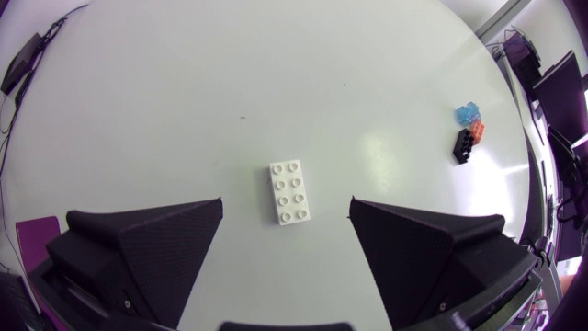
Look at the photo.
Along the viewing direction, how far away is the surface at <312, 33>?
The camera is 29.3 centimetres from the surface at <312, 33>.
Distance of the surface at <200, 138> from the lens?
It's about 22.5 centimetres away.
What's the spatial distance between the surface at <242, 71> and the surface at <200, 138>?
About 10.3 centimetres, straight-line.
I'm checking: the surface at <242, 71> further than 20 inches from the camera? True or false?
False.
